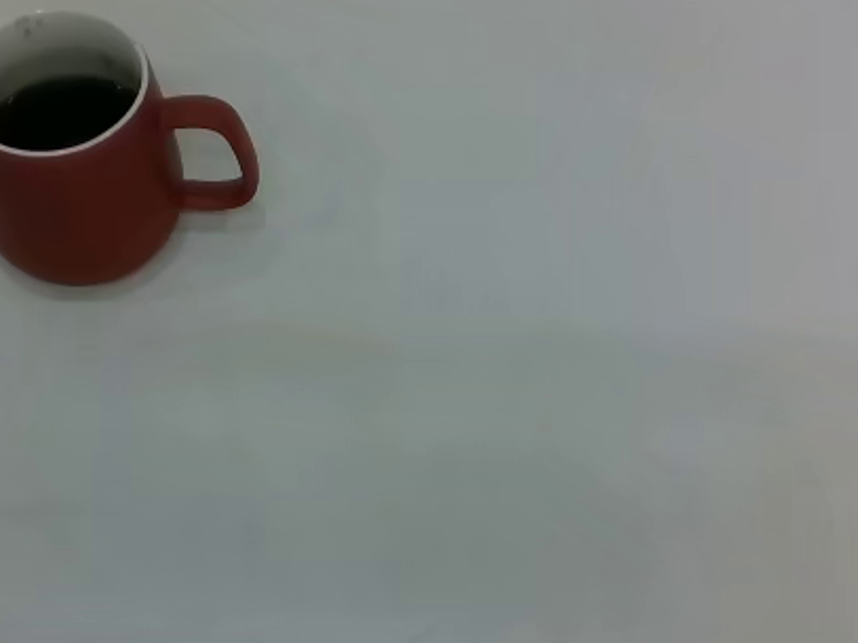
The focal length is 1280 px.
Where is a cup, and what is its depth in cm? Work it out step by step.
Position in the image: (70, 173)
Edges: (16, 19), (157, 249)
Span in the image = sqrt((157 - 16)^2 + (249 - 19)^2) = 270 px
Real span: about 11.6 cm
Distance = focal length * real span / span in the image = 1280 * 11.6 / 270 = 55.0 cm
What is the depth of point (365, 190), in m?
0.607
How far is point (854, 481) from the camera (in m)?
0.532
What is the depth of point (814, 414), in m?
0.548
